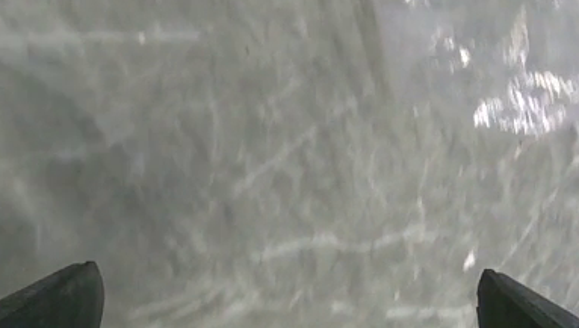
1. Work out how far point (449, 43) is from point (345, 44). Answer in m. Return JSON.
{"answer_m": 0.068}
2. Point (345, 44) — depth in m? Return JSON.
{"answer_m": 0.266}
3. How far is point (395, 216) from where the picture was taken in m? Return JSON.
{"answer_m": 0.318}
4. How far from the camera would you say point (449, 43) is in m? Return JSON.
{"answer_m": 0.308}
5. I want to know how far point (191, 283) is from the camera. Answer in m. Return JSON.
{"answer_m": 0.251}
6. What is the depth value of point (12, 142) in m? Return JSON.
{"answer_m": 0.195}
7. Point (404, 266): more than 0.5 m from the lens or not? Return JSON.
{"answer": false}
